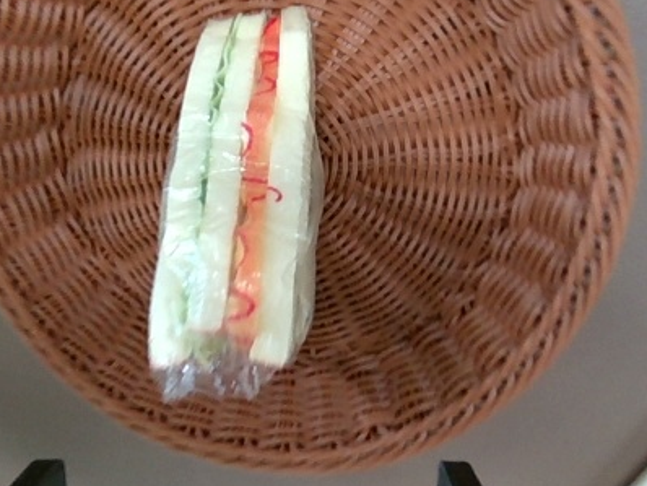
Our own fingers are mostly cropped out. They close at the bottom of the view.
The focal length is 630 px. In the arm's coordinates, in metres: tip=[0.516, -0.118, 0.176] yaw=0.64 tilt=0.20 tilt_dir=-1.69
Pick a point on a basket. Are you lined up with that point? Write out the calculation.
Basket: at (521, 147)
Spot straight below the gripper: (296, 351)
Error right in the image ≈ 0.090 m
Error up in the image ≈ 0.064 m
Image right, in the arm's axes = (cos(yaw), sin(yaw)) = (cos(0.64), sin(0.64)) = (0.802, 0.597)
Image up, in the arm's axes = (-sin(yaw), cos(yaw)) = (-0.597, 0.802)
Move = error right · image right + error up · image up = 0.090 · (0.802, 0.597) + 0.064 · (-0.597, 0.802) = (0.034, 0.105) m
Target = tip + move = (0.516, -0.118) + (0.034, 0.105) = (0.550, -0.013) m
Length of the move = √(0.034² + 0.105²) = 0.110 m
Lined up (within 0.02 m)? 0.110 ≥ 0.02, so no
